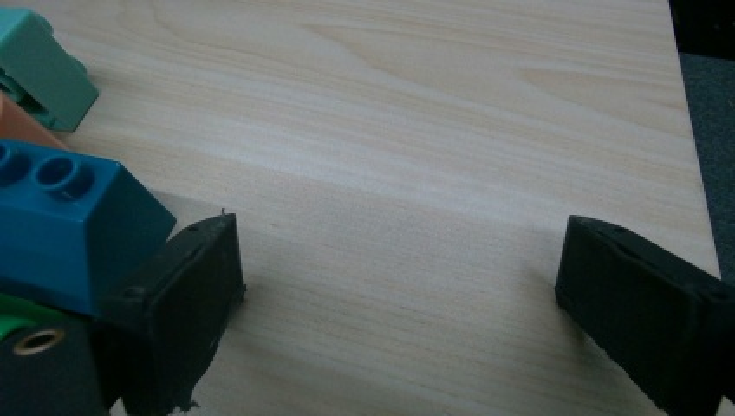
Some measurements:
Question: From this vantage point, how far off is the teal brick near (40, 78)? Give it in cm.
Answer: Approx. 11.4 cm.

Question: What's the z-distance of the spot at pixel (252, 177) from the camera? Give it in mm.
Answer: Approx. 119 mm.

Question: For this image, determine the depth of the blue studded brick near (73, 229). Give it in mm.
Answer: Approx. 78 mm.

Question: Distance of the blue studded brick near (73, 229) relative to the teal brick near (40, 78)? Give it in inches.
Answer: Approx. 2.7 in.

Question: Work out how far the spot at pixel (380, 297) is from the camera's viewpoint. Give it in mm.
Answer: Approx. 101 mm.

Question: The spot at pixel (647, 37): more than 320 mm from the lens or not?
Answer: No.

